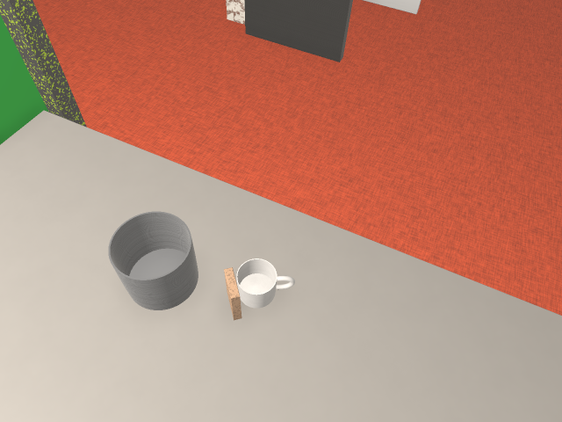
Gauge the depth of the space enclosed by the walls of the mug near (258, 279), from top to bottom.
Around 2 inches.

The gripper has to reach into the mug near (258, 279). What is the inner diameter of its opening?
Around 3 inches.

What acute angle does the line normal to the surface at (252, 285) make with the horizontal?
Around 90°.

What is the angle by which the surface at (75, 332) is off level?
Around 0°.

